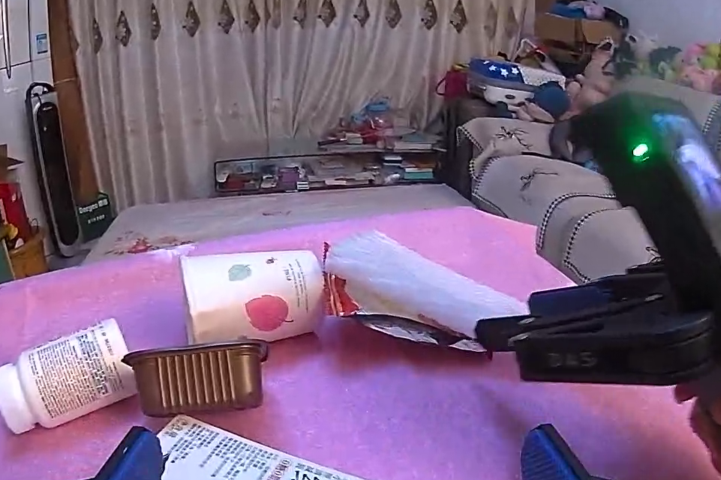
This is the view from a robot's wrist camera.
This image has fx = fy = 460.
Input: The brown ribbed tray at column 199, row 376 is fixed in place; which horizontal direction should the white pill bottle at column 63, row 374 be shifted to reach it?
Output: Right.
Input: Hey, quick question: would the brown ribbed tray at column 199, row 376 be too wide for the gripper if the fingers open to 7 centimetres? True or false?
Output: False.
